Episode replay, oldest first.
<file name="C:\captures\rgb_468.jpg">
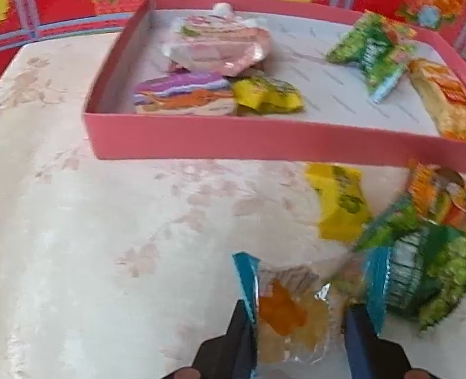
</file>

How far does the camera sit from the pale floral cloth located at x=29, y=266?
14.2 cm

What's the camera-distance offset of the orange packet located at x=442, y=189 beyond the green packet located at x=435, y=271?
3.3 cm

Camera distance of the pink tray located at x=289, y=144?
17.8 cm

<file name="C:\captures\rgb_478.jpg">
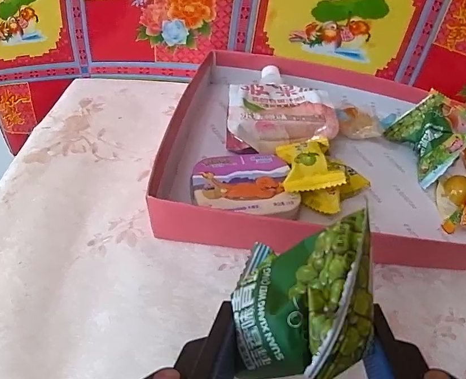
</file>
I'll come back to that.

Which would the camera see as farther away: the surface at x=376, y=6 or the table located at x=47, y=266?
the surface at x=376, y=6

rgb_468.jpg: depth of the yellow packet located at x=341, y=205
14.9 cm

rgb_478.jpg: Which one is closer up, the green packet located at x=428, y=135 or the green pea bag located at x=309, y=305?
the green pea bag

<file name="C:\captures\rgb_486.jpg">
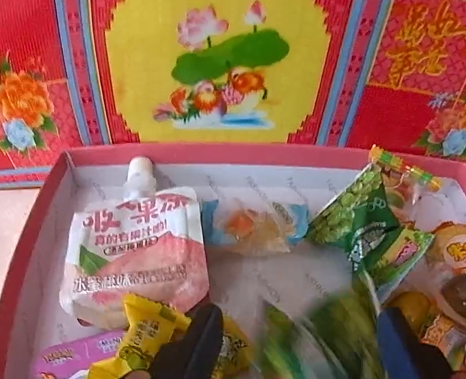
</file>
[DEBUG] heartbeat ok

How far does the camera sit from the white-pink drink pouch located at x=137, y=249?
15.4 cm

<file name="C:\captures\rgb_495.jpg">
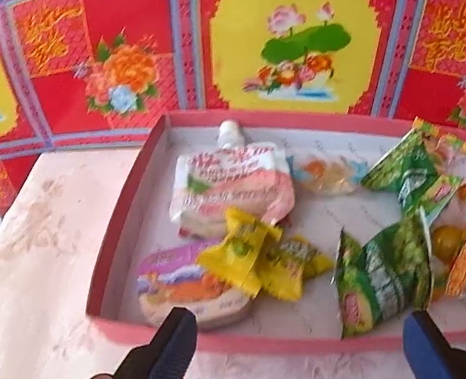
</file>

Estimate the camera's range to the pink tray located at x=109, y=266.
17.6 cm

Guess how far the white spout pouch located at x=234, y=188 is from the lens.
19.6 cm

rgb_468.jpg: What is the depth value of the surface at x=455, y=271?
12.2 cm

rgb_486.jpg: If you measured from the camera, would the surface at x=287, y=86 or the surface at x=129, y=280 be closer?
the surface at x=129, y=280

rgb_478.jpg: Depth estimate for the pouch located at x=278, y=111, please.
21.4 cm

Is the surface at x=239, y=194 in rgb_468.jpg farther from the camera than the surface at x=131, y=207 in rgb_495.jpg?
no

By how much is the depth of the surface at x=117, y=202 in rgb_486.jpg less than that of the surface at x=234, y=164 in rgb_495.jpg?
3.9 cm

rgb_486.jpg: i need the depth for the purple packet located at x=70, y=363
12.6 cm

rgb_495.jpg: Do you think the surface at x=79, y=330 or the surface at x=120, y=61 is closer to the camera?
the surface at x=79, y=330

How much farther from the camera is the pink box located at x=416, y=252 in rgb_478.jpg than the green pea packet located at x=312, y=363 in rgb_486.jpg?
4.2 cm

